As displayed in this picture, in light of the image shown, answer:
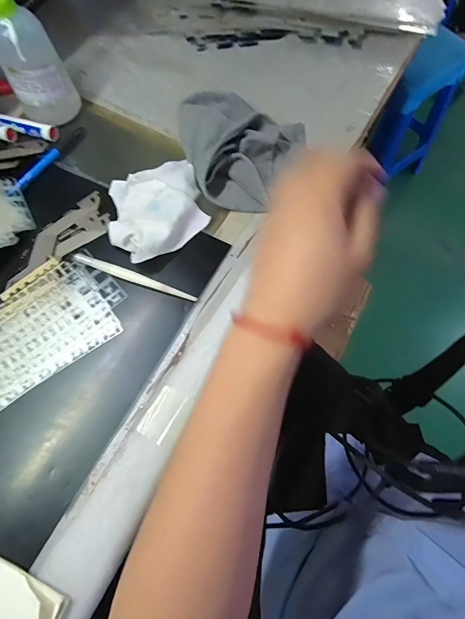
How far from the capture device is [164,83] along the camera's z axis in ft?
1.508

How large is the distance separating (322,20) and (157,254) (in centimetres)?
40.8

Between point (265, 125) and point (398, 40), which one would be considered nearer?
point (265, 125)

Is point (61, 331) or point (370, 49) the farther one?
point (370, 49)

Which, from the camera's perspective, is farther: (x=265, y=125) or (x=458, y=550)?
(x=265, y=125)

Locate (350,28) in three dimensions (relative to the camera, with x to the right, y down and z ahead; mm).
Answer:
(158, -379, 468)

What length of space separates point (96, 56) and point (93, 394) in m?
0.462

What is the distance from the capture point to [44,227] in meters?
0.372

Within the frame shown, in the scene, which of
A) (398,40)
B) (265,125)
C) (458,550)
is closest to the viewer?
(458,550)

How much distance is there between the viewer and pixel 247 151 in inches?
15.17

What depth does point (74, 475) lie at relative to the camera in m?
0.290

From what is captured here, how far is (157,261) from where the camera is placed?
35.1cm

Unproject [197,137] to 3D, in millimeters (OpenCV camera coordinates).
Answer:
(-40, -194, 391)

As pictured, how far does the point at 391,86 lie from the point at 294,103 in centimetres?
13.5

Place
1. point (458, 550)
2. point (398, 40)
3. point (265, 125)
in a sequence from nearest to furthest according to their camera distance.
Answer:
point (458, 550) < point (265, 125) < point (398, 40)

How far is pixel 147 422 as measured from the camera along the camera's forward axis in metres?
0.300

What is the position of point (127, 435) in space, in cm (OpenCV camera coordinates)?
(-9.0, 10.8, 29.7)

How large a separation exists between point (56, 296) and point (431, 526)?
1.352 ft

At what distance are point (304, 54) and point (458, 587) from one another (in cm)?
59.4

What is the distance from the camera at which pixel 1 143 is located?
41.7 centimetres

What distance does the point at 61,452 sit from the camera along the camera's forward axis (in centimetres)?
29.4

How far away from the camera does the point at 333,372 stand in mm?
632

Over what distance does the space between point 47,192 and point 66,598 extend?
1.230ft
